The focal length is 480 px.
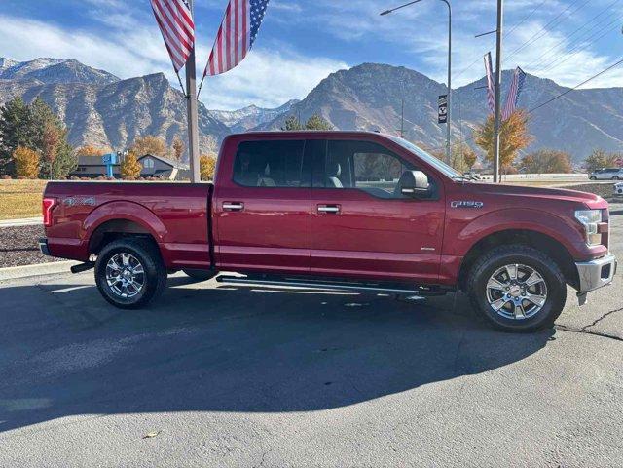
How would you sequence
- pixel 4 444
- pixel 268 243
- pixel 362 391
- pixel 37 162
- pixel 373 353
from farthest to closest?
pixel 37 162 > pixel 268 243 > pixel 373 353 > pixel 362 391 > pixel 4 444

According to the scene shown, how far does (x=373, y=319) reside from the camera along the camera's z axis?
5387mm

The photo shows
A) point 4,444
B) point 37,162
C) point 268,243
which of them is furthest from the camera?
point 37,162

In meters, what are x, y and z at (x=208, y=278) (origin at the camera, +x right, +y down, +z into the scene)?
(-1.56, 0.67, 7.30)

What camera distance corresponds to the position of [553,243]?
15.8 feet

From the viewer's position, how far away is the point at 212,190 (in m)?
5.57

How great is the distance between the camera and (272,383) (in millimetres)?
3781

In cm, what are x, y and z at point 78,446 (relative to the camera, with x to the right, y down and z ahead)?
(-144, 130, 297)

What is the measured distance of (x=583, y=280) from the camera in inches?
182

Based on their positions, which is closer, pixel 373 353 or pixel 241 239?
pixel 373 353

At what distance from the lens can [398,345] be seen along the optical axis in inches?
181

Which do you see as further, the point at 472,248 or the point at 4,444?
the point at 472,248

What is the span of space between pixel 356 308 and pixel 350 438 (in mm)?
2806

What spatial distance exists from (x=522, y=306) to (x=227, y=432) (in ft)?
10.6

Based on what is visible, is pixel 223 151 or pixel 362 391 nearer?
pixel 362 391

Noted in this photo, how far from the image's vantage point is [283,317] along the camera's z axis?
18.0 ft

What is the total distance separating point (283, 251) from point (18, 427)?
115 inches

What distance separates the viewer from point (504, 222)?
4734 millimetres

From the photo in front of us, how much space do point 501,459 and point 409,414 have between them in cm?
68

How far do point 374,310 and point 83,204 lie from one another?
12.3 ft

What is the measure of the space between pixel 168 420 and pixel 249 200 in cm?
270

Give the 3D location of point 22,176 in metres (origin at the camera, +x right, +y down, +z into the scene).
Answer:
(-38.29, -7.56, 63.97)

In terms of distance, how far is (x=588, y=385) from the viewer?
12.2ft
